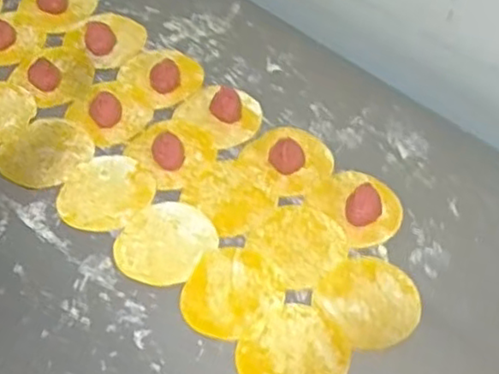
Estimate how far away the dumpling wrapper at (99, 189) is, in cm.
64.1
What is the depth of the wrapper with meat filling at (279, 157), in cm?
66.3
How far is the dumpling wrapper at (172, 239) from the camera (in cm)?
60.9
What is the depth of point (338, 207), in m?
0.62
